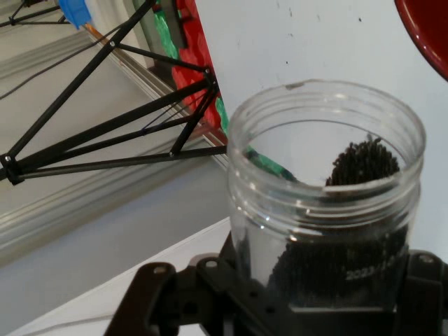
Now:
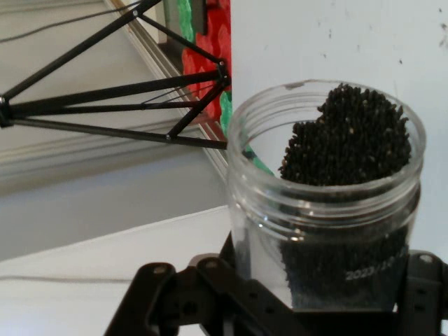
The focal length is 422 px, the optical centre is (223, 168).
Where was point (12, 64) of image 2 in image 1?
[18, 123]
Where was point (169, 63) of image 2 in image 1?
[162, 83]
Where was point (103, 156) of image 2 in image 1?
[119, 188]
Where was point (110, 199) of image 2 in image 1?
[134, 228]
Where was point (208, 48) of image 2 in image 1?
[192, 60]
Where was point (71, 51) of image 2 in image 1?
[62, 96]
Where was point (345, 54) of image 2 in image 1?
[310, 29]
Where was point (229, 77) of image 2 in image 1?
[217, 82]
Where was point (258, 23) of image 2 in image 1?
[227, 23]
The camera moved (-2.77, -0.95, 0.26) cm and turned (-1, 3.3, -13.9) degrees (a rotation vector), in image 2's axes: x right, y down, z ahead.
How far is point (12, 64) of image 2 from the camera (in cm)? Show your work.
Same point in image 1: (18, 123)
Lens distortion: small
Corrected for the turn = (18, 123) rotated by (1, -3.3, 13.9) degrees = (5, 62)
Shift in x = 5 - 12 = -7 px, too small to triangulate
Depth ≈ 161.3 cm
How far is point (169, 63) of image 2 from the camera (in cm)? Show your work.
Same point in image 1: (162, 83)
Lens distortion: small
Corrected for the turn = (162, 83) rotated by (1, -3.3, 13.9) degrees = (160, 59)
Shift in x = 160 - 169 = -9 px, too small to triangulate
Depth ≈ 146.5 cm
